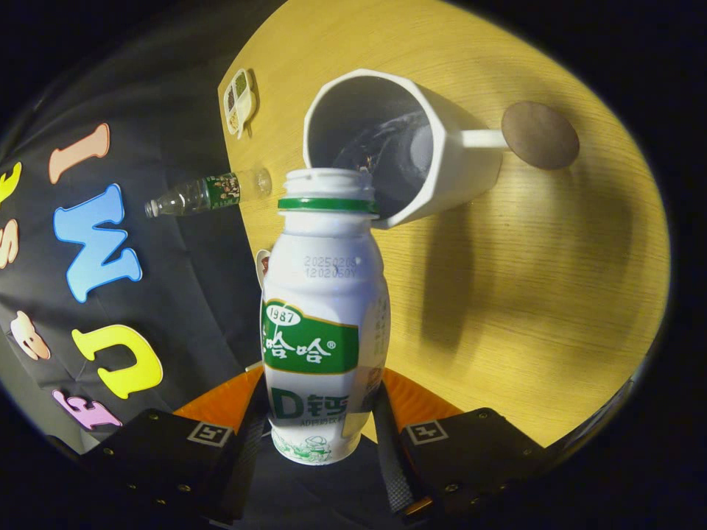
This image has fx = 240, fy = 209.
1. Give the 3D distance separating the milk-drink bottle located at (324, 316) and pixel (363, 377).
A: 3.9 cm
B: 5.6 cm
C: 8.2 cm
A
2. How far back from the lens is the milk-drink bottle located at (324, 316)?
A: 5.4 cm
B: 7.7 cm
B
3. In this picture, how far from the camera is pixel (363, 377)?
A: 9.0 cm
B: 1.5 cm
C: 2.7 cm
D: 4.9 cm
A
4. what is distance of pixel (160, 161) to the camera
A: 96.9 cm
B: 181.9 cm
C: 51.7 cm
C
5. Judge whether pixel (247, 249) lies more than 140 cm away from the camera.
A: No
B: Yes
A
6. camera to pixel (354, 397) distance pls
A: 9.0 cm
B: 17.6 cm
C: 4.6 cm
A
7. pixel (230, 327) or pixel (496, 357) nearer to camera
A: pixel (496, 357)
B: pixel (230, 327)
A
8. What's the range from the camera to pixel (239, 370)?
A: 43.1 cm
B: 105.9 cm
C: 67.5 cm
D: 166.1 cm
C
